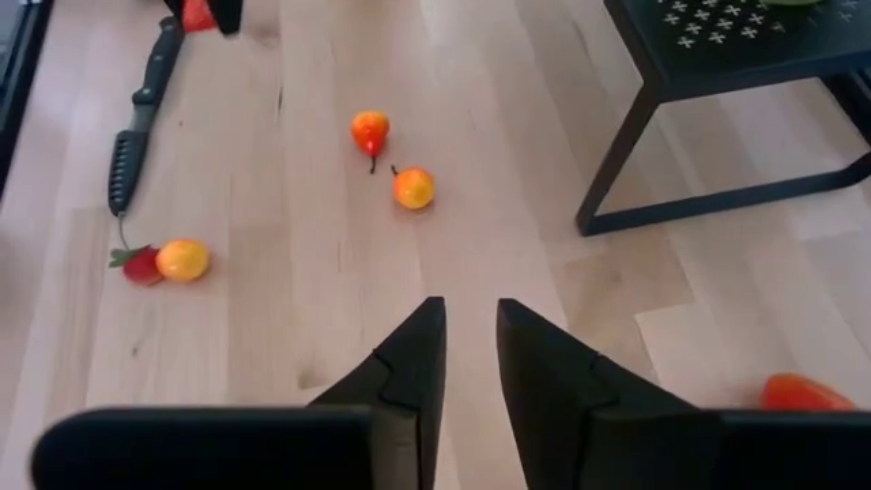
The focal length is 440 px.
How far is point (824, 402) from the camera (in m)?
0.24
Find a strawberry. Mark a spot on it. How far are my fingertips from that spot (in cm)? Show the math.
Where the fingertips would meet: pixel (475, 318), depth ≈ 10.9 cm
Strawberry: pixel (138, 260), depth ≈ 31.3 cm
Forward = object depth - fingertip depth = 31.3 - 10.9 = 20.4 cm
Right of the fingertips ≈ -22.1 cm
Down from the fingertips ≈ -0.6 cm
Total distance = √(forward² + right² + down²) = √(20.4² + (-22.1)² + (-0.6)²) = 30.1 cm
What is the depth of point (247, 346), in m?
0.30
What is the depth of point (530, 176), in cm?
35.7
